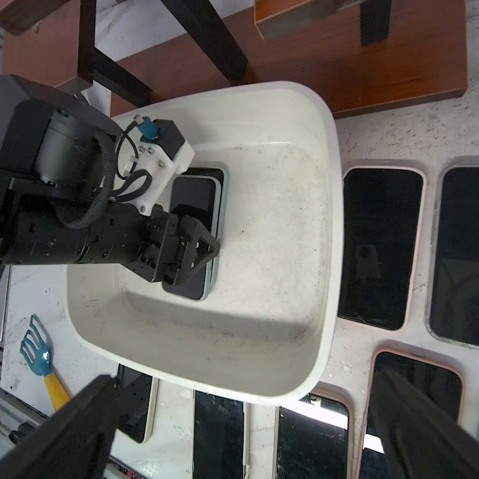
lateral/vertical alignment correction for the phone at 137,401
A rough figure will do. To line the gripper up with the phone at 137,401, it should move 16 cm left and 29 cm down.
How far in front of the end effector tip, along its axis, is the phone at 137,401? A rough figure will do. The remaining forward travel before the fingers are even with the phone at 137,401 is 19 cm.
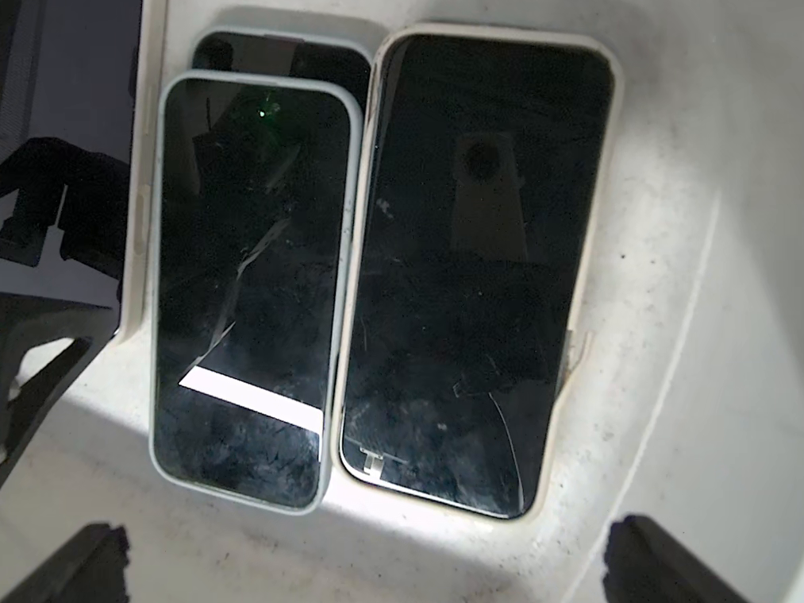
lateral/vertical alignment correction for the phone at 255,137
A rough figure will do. To line the gripper up with the phone at 255,137, it should move 4 cm left and 4 cm up.
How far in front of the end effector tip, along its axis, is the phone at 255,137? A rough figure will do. The remaining forward travel before the fingers are even with the phone at 255,137 is 13 cm.
